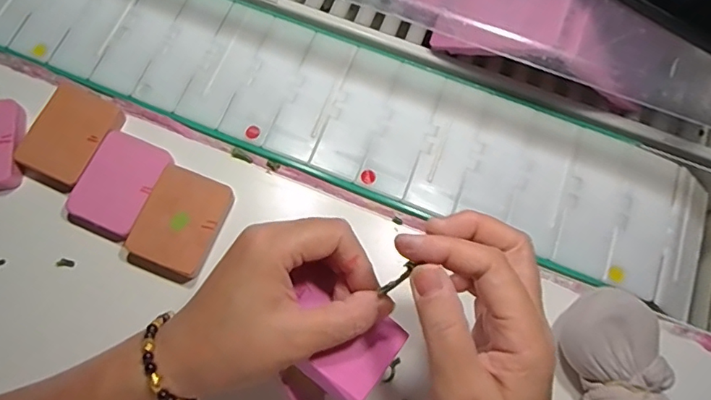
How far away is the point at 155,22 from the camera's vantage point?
40.4 cm

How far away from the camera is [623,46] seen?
33.4cm

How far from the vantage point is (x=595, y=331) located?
0.335 metres

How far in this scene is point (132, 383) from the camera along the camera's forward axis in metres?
0.252

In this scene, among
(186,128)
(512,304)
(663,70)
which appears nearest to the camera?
(512,304)

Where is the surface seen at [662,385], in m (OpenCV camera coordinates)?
(0.184, 0.112, 0.330)

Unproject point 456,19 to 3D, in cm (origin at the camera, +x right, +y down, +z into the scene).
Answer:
(6.4, -11.6, 32.9)

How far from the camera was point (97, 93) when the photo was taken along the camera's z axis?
1.262ft

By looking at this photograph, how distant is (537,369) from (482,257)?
2.05 inches

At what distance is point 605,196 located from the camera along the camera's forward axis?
399mm

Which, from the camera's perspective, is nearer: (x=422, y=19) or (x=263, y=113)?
(x=422, y=19)

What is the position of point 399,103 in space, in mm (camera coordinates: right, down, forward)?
(34, -77, 405)

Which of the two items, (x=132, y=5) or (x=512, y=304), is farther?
(x=132, y=5)

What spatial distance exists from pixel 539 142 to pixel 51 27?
0.406 meters

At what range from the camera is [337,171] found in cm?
38.9

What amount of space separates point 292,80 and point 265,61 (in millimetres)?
28

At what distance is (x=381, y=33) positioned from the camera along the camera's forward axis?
437mm

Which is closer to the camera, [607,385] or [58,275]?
[607,385]

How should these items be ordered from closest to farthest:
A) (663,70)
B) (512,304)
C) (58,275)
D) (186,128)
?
(512,304) → (663,70) → (186,128) → (58,275)

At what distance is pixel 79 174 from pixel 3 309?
0.163 meters

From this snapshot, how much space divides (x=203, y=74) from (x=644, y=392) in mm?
373

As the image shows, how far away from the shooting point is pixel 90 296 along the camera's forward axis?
44.1cm

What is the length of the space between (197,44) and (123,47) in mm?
60
